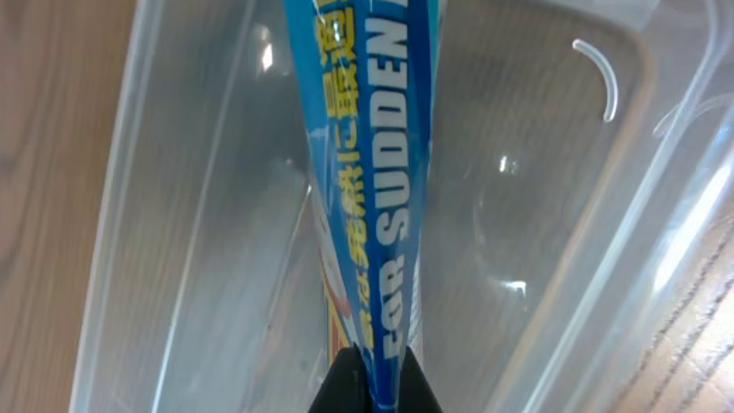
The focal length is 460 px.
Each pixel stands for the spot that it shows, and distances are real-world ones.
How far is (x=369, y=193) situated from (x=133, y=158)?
243 mm

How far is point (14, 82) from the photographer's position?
0.305 meters

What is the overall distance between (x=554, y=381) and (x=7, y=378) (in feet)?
1.327

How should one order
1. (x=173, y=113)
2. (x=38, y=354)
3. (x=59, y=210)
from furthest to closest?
(x=38, y=354)
(x=59, y=210)
(x=173, y=113)

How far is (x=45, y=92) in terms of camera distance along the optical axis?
11.55 inches

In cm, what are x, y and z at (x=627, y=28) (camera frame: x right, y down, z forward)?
(9.0, -6.1, 15.7)

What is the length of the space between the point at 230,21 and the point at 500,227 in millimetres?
163

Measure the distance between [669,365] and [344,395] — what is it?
0.148 metres

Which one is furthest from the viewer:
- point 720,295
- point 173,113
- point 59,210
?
point 59,210

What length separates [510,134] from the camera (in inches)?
6.98

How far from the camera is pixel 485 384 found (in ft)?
0.637

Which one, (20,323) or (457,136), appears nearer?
(457,136)

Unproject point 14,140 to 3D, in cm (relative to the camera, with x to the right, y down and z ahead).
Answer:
(-23.9, -4.5, 31.3)

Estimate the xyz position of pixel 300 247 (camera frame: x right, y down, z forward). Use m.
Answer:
(-0.032, 0.020, 0.225)

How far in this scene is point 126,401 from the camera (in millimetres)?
301

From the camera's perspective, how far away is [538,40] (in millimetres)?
169

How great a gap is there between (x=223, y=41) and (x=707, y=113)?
0.209 meters

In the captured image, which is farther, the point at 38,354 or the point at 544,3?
the point at 38,354

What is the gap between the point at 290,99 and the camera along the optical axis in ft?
0.714

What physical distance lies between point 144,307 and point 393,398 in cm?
25.4

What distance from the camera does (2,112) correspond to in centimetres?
31.5

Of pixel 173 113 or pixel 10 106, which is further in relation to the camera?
pixel 10 106

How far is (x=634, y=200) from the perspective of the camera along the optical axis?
16.2 centimetres
